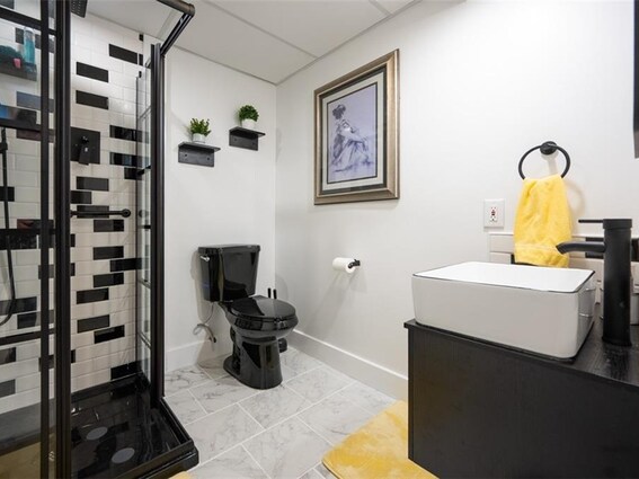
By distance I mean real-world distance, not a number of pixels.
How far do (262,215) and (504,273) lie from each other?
5.92 feet

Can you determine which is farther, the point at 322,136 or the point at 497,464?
the point at 322,136

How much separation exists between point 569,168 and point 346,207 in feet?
3.76

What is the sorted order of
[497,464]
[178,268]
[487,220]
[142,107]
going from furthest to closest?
[178,268], [142,107], [487,220], [497,464]

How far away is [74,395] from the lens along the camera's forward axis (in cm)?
162

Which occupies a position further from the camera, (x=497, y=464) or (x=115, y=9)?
(x=115, y=9)

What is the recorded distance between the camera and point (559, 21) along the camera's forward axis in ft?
4.10

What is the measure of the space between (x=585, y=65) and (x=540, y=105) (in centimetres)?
17

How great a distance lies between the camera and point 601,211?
119 cm

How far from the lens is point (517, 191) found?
138 centimetres

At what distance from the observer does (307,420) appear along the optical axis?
1559mm

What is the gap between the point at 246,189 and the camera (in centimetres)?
241

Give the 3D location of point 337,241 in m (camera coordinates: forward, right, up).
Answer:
(2.12, 0.12, -0.02)

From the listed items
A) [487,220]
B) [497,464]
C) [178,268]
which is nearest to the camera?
[497,464]

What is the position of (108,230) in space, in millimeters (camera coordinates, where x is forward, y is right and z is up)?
(1747, -1252, 53)

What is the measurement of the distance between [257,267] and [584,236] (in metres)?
1.83

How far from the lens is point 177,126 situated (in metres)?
2.03

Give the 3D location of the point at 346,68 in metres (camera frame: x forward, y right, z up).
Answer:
(2.02, 0.17, 1.13)

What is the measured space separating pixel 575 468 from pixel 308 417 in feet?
3.75

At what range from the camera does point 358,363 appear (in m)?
1.97

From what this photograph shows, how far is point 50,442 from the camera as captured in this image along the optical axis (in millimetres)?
904

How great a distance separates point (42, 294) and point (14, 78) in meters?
0.77

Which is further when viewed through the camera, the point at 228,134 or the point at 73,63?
the point at 228,134
